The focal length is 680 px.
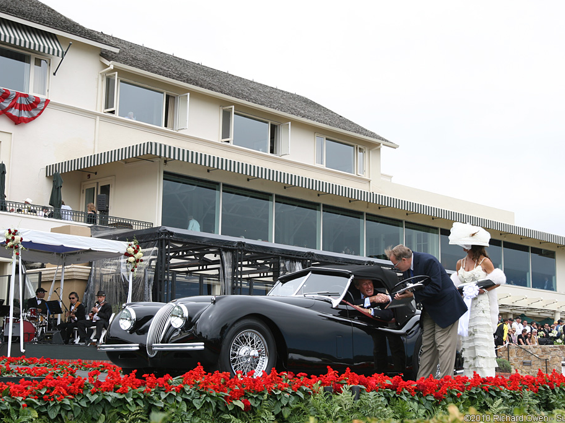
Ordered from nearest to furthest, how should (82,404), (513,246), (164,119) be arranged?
(82,404), (164,119), (513,246)

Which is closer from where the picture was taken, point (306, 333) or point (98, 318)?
point (306, 333)

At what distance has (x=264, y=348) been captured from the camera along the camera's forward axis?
7.31 m

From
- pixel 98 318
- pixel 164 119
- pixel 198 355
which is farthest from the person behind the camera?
pixel 164 119

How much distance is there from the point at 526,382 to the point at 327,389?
2240mm

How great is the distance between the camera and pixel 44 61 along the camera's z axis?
23.6 metres

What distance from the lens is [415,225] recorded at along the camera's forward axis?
31197 millimetres

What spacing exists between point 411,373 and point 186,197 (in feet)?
51.2

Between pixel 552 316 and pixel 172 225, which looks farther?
pixel 552 316

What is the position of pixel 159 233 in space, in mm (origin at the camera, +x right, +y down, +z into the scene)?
(-2937, 534, 16249)

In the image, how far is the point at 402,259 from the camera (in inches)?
297

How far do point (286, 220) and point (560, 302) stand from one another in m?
18.2

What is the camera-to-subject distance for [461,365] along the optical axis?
9.45m

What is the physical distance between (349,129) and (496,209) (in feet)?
37.1

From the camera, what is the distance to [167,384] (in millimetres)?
5343

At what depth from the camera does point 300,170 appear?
29521 mm

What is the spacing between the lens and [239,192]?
24.8 meters

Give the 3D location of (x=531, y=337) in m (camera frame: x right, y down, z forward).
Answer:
(9.44, 4.80, 25.51)

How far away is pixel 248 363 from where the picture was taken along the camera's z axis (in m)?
7.18

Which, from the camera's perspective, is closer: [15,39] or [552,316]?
[15,39]

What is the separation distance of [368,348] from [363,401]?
296 centimetres

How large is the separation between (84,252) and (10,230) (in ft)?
10.9

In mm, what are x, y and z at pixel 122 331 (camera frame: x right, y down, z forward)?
(-1870, 1407, 7949)
